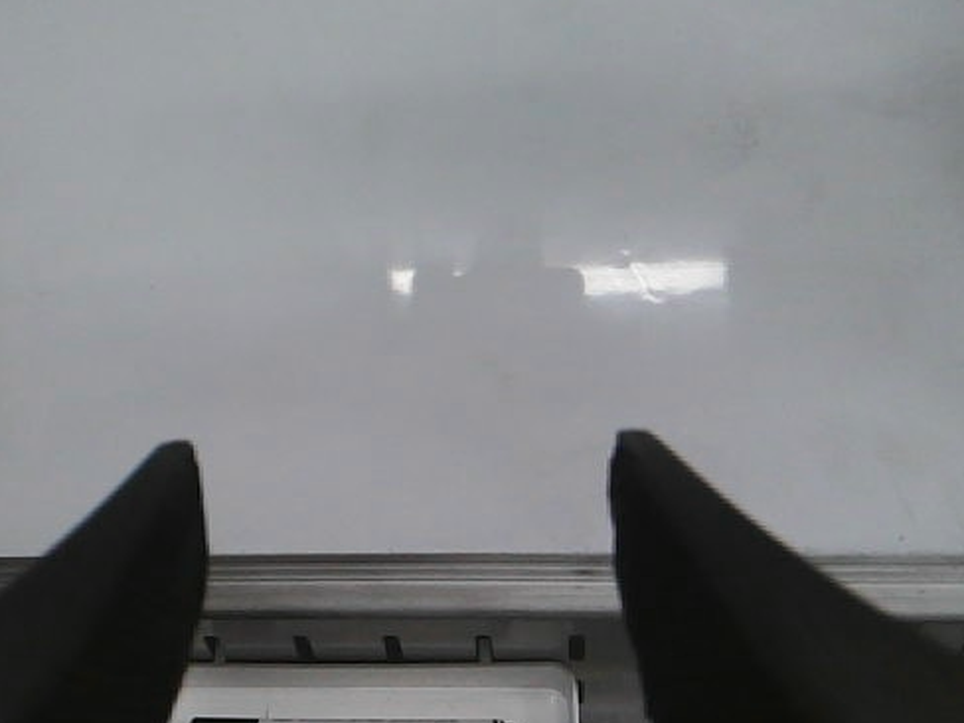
- What's the left-right separation from the fingertips to the tray at pixel (366, 686)? Use mm. A rough figure will do.
- left by 17 mm
- What's the distance between the gripper's fingertips and the bare board at pixel (403, 83)?
Options: 354 mm | 206 mm
- 206 mm
- For pointing straight at the tray at pixel (366, 686), is the needed shift up or down in the camera frame?
Options: up | down
- down
